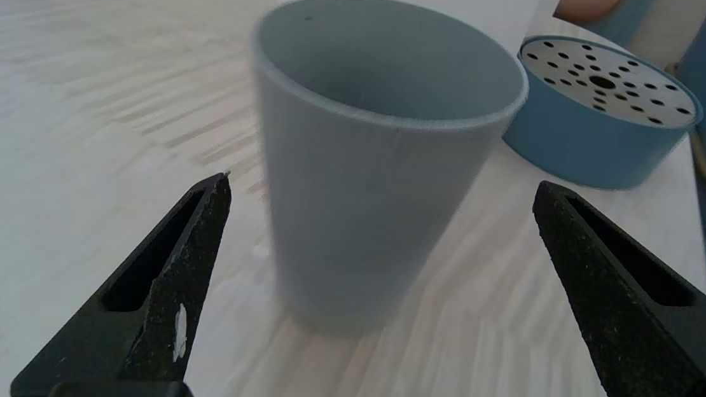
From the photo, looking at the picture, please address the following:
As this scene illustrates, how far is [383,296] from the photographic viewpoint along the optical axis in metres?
0.160

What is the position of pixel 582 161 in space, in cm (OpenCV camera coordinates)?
(15.0, -2.4, 27.1)

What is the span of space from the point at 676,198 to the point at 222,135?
324 mm

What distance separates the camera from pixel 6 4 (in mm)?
377

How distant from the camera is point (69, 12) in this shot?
15.07 inches

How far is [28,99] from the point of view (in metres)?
0.273

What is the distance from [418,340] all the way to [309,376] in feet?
0.163

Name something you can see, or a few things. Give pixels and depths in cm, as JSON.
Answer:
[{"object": "cup", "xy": [377, 154], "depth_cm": 10.3}, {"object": "tray", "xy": [600, 112], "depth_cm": 25.6}]

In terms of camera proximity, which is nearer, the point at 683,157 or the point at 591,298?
the point at 591,298

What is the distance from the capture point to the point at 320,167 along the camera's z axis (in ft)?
0.365

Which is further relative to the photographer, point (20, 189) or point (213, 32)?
point (213, 32)

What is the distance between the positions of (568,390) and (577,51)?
0.866 ft

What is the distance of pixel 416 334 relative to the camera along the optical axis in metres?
0.179

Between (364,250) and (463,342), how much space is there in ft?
0.258

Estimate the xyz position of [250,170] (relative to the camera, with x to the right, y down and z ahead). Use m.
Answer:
(-0.062, -0.017, 0.249)

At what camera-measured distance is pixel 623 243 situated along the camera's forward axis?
9.8 centimetres

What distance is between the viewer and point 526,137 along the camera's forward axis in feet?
0.945

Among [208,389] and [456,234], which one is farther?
[456,234]
